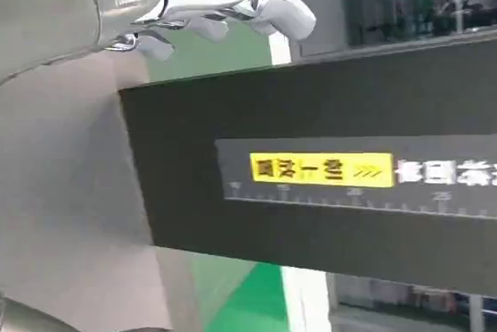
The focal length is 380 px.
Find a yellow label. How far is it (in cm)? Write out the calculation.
Pixel: (351, 170)
Edges: (251, 170), (392, 170)
Size in the image = 392 - 251 = 141 px
Real size ~ 9.3 cm
Depth = focal length * real size / size in the image = 380 * 9.3 / 141 = 25.1 cm
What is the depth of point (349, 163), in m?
0.238
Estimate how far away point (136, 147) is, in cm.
33.0
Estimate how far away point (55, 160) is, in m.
0.273
